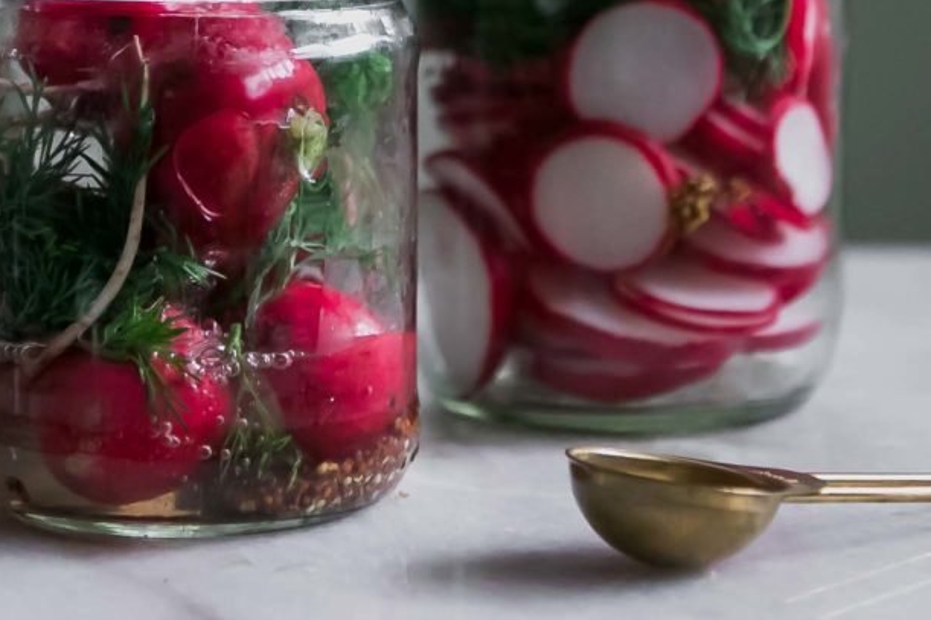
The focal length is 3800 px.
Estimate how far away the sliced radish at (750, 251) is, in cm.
72.8
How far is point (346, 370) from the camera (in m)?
0.656
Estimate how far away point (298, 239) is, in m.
0.655
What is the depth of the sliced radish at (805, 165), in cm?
73.2
